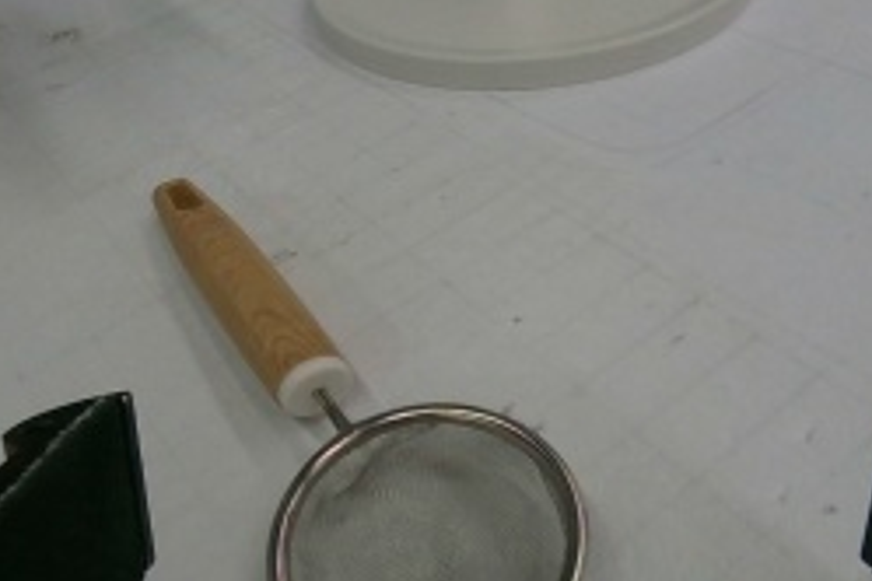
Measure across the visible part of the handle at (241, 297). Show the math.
True size ≈ 2.0 cm
Edge pixels: (218, 314), (275, 274)
Size in the image = √((275 − 218)² + (314 − 274)²) = 70 px
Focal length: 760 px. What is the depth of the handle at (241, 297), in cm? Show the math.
Distance from the camera = focal length × true size / size in the image = 760 × 2.0 / 70 = 21.7 cm
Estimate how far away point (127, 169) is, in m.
0.300
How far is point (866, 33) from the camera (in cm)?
29.5
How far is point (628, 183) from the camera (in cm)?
25.3
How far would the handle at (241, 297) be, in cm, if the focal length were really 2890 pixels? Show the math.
Distance from the camera = focal length × true size / size in the image = 2890 × 2.0 / 70 = 82.6 cm
